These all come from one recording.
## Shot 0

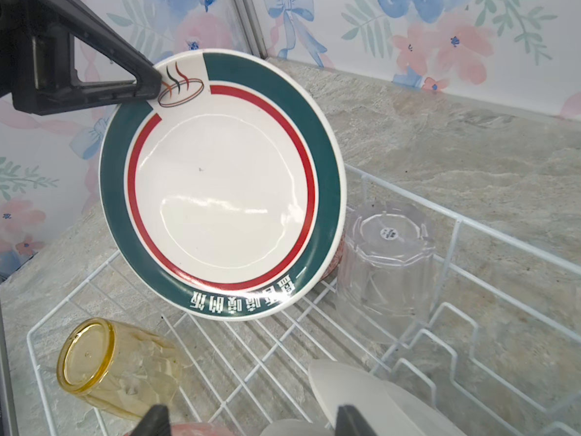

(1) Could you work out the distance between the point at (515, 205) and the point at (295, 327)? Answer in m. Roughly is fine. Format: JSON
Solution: {"value_m": 0.26}
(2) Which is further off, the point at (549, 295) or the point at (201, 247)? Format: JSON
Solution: {"value": "point at (549, 295)"}
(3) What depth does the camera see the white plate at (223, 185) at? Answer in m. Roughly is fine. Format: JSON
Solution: {"value_m": 0.24}
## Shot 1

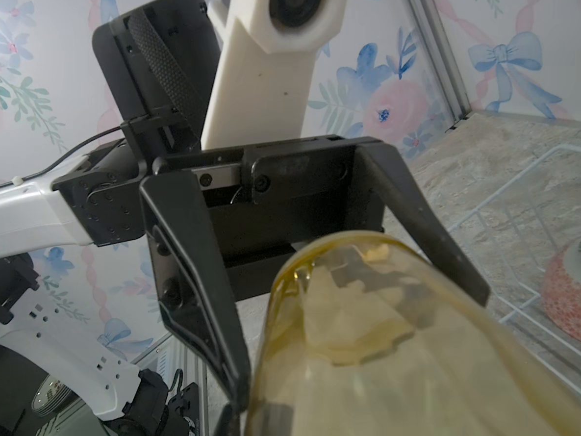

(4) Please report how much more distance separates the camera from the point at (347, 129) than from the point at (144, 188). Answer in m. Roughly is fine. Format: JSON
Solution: {"value_m": 0.62}
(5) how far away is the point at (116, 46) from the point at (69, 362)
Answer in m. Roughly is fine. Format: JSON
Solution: {"value_m": 0.37}
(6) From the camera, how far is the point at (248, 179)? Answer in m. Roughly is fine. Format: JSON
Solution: {"value_m": 0.15}
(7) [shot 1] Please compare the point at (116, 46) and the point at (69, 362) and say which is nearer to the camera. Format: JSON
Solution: {"value": "point at (116, 46)"}
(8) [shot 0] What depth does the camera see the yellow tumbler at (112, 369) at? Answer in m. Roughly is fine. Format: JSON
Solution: {"value_m": 0.26}
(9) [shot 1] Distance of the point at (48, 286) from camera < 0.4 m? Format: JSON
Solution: {"value": false}
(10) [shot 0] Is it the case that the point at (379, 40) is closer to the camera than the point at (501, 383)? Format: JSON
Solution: {"value": false}
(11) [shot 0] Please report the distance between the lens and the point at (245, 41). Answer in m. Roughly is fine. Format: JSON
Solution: {"value_m": 0.78}
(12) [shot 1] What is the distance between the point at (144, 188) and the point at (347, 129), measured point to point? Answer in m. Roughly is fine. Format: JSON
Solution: {"value_m": 0.66}
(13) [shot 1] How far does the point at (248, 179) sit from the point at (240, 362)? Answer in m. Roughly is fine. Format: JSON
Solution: {"value_m": 0.08}
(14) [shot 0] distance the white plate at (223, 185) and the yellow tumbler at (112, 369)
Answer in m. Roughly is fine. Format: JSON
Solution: {"value_m": 0.18}
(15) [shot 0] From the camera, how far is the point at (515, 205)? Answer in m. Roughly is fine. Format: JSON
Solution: {"value_m": 0.38}
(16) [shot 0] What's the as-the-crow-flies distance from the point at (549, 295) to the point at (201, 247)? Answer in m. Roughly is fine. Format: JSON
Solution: {"value_m": 0.31}
